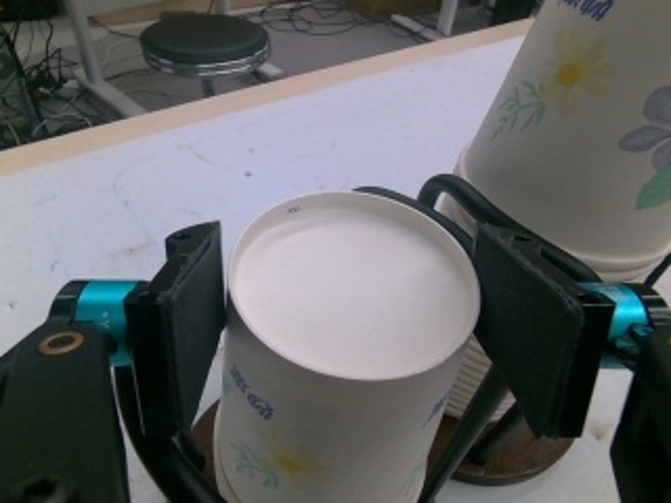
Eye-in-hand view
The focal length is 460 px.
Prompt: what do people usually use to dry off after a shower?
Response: A towel

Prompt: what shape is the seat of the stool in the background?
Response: Round, like a disc

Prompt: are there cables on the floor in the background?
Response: Yes, there are loose cables on the floor.

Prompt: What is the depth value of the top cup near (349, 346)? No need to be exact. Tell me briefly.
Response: Roughly 0.08 m.

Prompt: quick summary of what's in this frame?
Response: A gripper has its two black jaws around an upside-down paper cup with a floral print, with more cups stacked beside it on a white table and a stool behind.

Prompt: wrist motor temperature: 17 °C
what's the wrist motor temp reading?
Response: The wrist motor is at 17 °C.

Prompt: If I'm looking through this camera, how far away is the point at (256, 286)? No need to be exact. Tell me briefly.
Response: Around 0.09 m.

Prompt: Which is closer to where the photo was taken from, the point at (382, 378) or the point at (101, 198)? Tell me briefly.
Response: It looks like the point at (382, 378) is nearer.

